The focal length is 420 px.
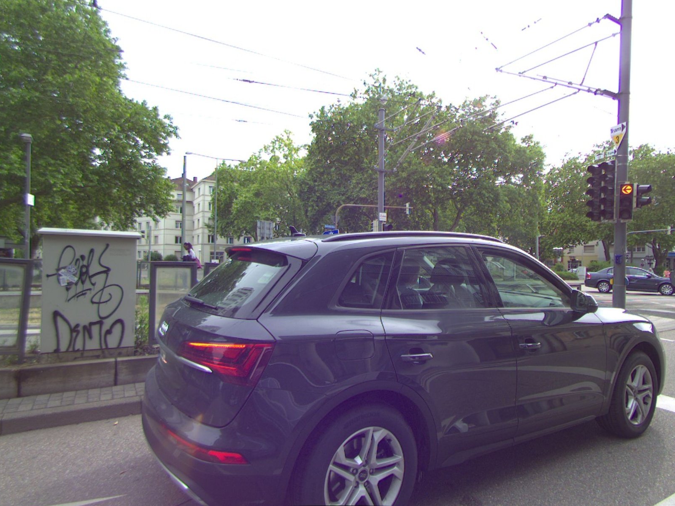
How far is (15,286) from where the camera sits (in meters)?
3.87

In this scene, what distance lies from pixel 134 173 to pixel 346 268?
108 feet

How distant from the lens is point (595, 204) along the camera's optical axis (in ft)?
32.6

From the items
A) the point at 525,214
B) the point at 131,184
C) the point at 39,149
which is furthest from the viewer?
the point at 525,214

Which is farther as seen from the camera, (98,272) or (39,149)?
(39,149)

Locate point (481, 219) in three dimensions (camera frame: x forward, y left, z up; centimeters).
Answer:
(5081, -1772, 398)

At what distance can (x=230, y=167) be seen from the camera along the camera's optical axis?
218ft

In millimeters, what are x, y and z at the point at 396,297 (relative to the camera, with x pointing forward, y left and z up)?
(3634, -523, -373)

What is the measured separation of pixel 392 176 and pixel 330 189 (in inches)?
402

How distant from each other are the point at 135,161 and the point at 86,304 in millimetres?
30903

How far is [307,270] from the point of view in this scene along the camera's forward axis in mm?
2182

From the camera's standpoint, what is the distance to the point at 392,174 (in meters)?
37.7

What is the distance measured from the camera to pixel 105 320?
4198 mm

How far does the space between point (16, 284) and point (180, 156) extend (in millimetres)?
29899

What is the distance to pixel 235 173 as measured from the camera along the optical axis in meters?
68.9

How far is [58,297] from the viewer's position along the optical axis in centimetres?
399

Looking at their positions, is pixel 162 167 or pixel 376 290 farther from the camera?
pixel 162 167

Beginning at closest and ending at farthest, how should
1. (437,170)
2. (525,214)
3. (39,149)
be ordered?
(39,149) < (437,170) < (525,214)

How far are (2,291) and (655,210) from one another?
246ft

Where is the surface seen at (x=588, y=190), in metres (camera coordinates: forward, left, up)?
(10.18, -6.19, 1.49)

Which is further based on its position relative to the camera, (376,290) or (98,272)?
(98,272)

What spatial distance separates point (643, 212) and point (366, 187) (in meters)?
46.1

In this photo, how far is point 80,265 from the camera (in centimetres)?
412
